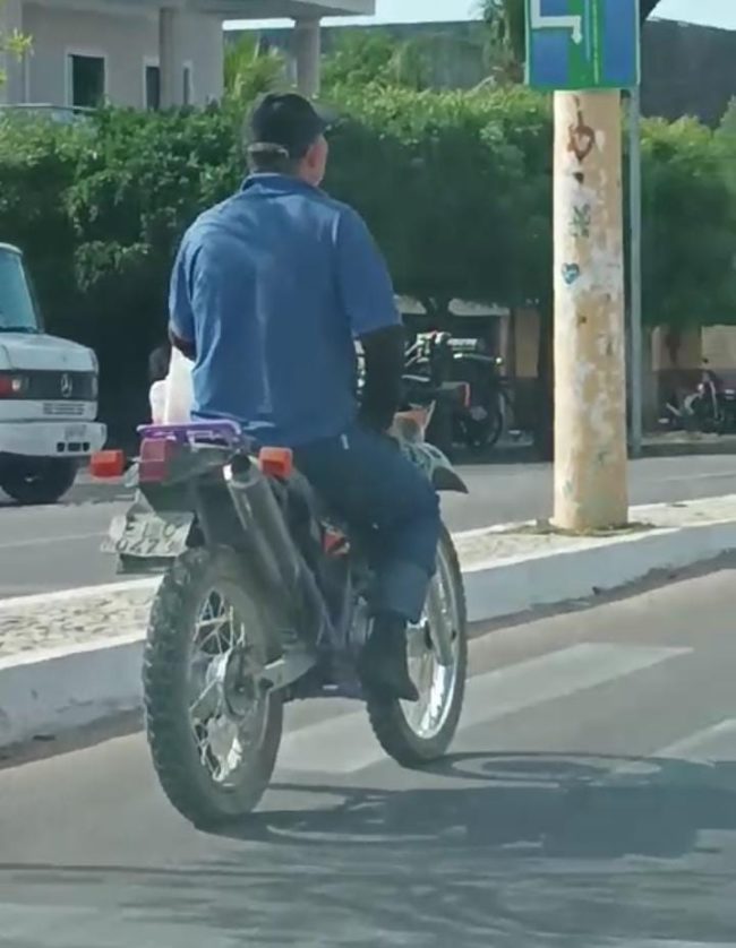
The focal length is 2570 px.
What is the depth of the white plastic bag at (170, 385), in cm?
868.0
